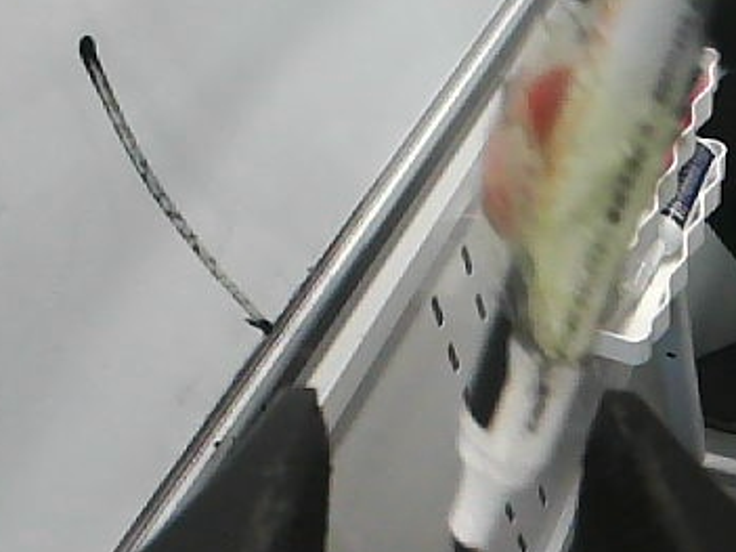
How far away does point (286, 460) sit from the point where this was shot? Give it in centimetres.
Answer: About 9.6 cm
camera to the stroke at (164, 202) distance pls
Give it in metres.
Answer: About 0.360 m
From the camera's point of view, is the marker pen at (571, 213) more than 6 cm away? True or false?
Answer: True
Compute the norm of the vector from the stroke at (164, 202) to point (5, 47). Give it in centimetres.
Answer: About 8.2 cm
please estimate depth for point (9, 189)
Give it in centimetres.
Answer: About 30.7 cm
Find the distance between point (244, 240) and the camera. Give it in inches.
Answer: About 15.8 in
